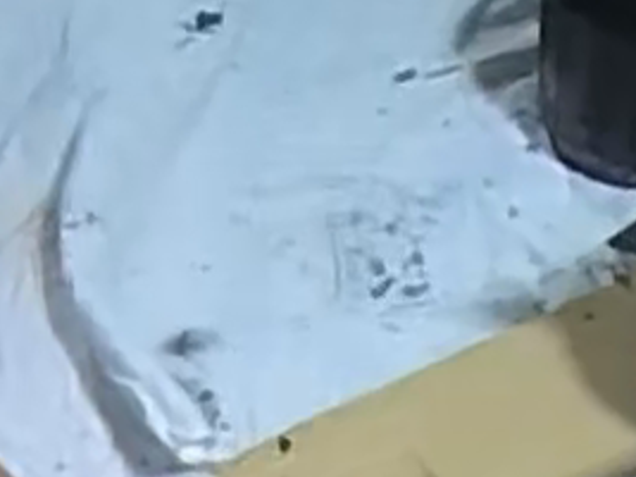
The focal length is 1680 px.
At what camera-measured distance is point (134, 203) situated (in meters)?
0.634

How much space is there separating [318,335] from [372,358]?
25 mm

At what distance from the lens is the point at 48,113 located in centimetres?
66.7

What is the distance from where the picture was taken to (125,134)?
65.3cm

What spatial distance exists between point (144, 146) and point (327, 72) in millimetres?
77

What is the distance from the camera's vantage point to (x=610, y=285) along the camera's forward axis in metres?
0.580

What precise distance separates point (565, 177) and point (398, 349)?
0.099 metres

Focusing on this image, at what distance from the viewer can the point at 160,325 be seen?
0.607 m

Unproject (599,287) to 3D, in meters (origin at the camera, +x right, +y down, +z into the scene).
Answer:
(0.100, 0.017, 0.592)

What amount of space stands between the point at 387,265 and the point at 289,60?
10.0 centimetres

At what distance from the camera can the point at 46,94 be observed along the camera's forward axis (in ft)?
2.200

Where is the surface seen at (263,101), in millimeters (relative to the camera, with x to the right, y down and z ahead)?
(-21, -53, 661)

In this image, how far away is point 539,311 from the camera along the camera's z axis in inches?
23.37

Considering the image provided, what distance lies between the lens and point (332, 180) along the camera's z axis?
2.082ft

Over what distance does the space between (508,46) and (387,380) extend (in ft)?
0.583

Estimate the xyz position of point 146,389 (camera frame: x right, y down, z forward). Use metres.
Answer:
(-0.055, 0.049, 0.543)

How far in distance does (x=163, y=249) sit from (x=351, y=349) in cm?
7.9

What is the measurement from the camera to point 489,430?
551 mm
